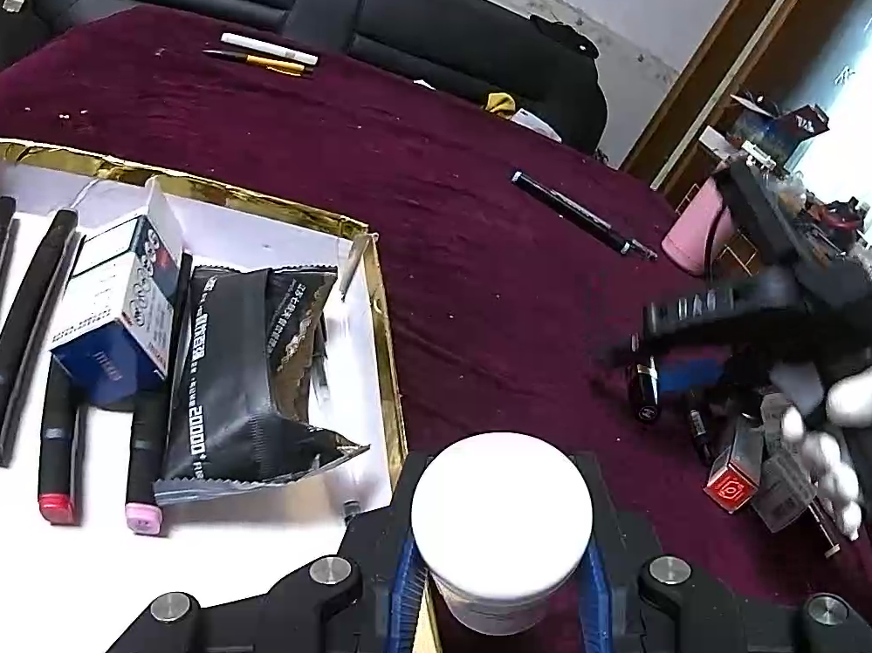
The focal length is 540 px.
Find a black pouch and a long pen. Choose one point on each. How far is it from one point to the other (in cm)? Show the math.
Black pouch: at (248, 381), depth ≈ 17.1 cm
Long pen: at (580, 212), depth ≈ 56.4 cm
Offset in the image plane ≈ 23.2 cm
Depth offset = 56.4 - 17.1 = 39.3 cm
Distance = √(offset in the image plane² + depth offset²) = √(23.2² + 39.3²) = 45.6 cm
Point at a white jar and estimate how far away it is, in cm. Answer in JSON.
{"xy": [502, 520], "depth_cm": 9.3}
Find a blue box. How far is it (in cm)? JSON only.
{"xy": [122, 308], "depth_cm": 15.4}
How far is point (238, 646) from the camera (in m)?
0.062
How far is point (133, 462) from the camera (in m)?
0.150
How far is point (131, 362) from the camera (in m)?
0.162
